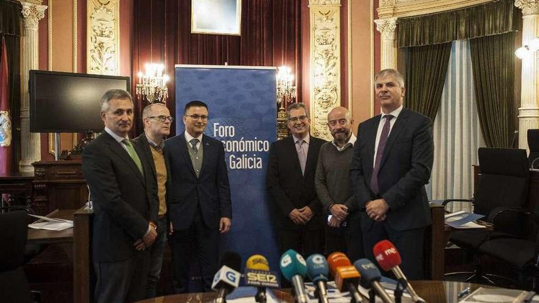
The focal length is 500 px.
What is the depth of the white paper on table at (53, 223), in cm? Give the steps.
Edge pixels: (28, 214), (73, 221)
Actual size parallel to the image plane ≈ 29.0 cm
Apparent size = √((73 - 28)² + (221 - 214)²) = 46 px
Depth = focal length · actual size / apparent size = 500 · 29.0 / 46 = 315.2 cm
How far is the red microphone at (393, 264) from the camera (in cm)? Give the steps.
Edge pixels: (380, 241), (414, 302)
Actual size parallel to the image plane ≈ 21.1 cm
Apparent size = √((414 - 380)² + (302 - 241)²) = 70 px
Depth = focal length · actual size / apparent size = 500 · 21.1 / 70 = 150.7 cm
